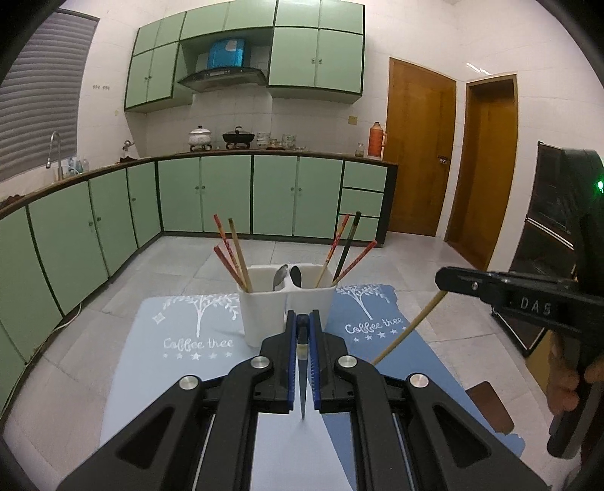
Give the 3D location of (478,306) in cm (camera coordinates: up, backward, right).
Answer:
(-36.4, -132.9, 131.4)

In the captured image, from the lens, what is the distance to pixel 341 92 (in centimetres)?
155.5

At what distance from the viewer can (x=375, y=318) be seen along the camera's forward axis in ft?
1.52

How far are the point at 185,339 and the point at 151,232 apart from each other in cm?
191.0

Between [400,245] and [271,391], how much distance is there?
2.37 m

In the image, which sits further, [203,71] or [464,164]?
[464,164]

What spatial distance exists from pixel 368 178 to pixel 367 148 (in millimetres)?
595

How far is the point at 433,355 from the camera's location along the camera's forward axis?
0.37m

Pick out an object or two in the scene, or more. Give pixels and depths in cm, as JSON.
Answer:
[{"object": "cabinets", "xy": [227, 196], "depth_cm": 187.6}, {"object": "holder", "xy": [287, 302], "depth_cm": 34.0}, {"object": "flask", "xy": [376, 140], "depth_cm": 176.2}]

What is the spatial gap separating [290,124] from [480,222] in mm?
2291

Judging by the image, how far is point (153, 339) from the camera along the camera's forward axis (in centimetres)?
34.7

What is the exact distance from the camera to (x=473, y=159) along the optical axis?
198.3cm

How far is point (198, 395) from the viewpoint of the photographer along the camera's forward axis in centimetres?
5.9

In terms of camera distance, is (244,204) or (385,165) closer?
(385,165)

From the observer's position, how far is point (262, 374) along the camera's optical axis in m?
0.07

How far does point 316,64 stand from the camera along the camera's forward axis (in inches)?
55.94

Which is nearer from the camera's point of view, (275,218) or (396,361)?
(396,361)

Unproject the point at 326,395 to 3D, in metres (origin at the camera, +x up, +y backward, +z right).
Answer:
(-0.044, -0.065, 0.008)
